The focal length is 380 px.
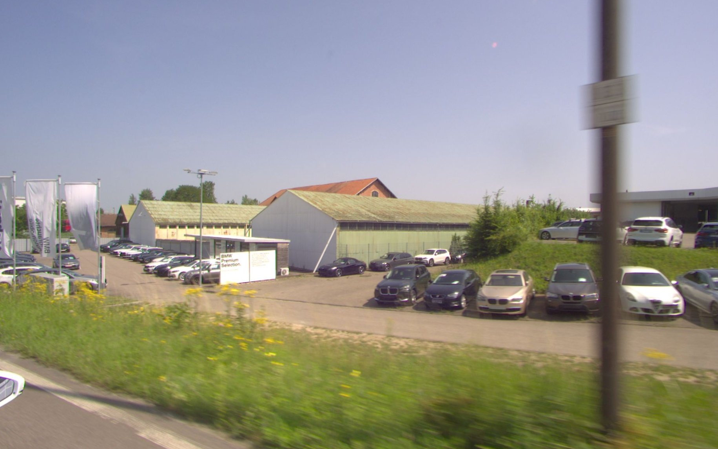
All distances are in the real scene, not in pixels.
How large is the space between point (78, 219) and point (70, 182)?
1.79 m

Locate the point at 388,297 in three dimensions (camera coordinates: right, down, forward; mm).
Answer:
(1369, 3224, 17597)

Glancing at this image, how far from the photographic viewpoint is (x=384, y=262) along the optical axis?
32.6m

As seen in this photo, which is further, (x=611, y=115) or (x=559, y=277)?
(x=559, y=277)

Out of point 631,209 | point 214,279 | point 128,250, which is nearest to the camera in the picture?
point 631,209

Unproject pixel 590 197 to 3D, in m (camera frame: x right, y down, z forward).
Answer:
(33.51, -3.69, 55.24)

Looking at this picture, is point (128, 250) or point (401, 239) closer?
point (401, 239)

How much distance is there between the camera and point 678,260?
17.7 meters

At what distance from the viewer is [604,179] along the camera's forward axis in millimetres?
2124

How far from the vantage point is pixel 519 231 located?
2349 centimetres

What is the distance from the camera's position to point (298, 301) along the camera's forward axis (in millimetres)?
19395

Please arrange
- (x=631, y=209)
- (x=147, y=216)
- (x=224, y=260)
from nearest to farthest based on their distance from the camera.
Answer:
(x=631, y=209), (x=224, y=260), (x=147, y=216)

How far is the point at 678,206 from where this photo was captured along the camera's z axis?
5695 centimetres

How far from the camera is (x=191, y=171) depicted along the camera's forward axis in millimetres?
25378

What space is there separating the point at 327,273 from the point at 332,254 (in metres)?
5.51

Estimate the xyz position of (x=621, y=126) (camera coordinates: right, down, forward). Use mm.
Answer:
(1427, -509, 2074)

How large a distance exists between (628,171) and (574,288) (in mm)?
13798

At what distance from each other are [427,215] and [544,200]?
12.6 meters

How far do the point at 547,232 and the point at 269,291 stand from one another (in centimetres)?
2085

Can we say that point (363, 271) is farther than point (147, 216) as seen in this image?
No

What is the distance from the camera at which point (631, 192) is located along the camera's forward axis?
2123 millimetres

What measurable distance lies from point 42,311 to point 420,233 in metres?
36.8

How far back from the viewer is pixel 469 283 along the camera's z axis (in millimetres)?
16980
